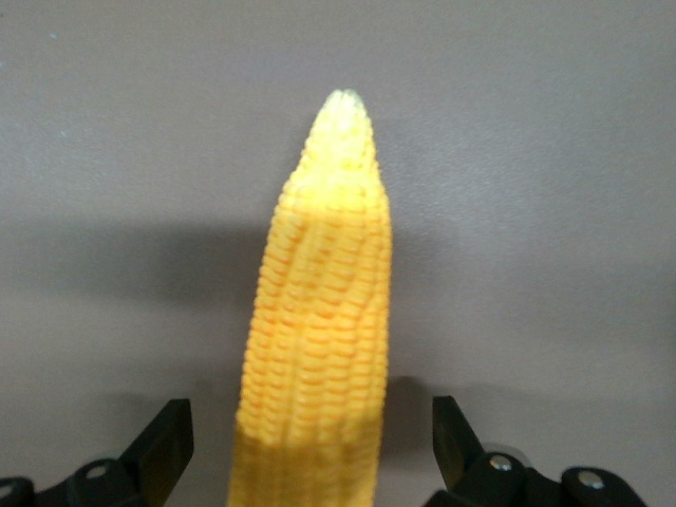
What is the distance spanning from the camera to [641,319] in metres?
0.156

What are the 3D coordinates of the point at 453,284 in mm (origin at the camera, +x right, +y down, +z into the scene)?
(43, 11, 156)

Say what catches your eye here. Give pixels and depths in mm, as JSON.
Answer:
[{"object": "corn", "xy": [317, 306], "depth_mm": 124}]

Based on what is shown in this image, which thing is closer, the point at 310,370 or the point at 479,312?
the point at 310,370

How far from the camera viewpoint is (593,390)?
0.521 ft

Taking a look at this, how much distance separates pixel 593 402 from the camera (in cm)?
15.9

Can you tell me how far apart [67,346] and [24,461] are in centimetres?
5.0

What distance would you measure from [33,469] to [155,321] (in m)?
0.079

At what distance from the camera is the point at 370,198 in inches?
5.00

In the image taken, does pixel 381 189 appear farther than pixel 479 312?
No

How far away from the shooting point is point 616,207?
0.153 meters

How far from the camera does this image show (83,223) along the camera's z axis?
0.154 m

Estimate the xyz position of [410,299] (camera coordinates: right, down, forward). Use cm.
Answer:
(2.7, 1.7, 15.6)

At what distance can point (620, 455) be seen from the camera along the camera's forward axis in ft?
0.527

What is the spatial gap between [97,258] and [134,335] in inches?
1.29

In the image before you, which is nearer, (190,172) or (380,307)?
(380,307)

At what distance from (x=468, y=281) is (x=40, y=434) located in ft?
0.587

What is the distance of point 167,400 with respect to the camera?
16.0cm
